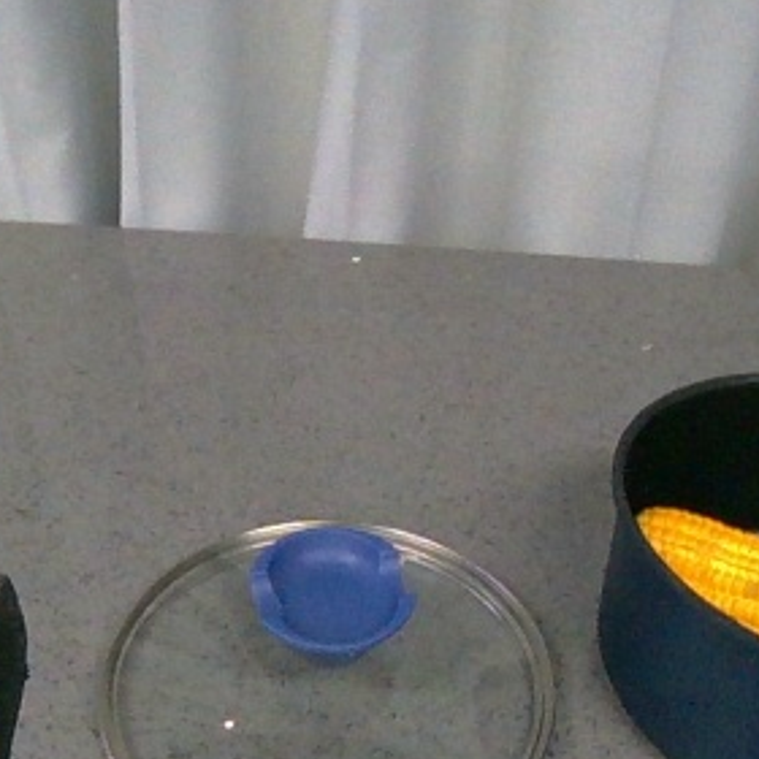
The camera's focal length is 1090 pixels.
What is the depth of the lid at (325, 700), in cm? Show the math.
Actual size ≈ 16.6 cm
Endpoints: (101, 700), (551, 700)
Size in pixels = 551 - 101 = 450 px
Depth = focal length · actual size / size in pixels = 1090 · 16.6 / 450 = 40.2 cm
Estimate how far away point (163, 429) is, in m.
0.555
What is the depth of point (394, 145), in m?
0.709
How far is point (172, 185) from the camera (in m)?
0.736
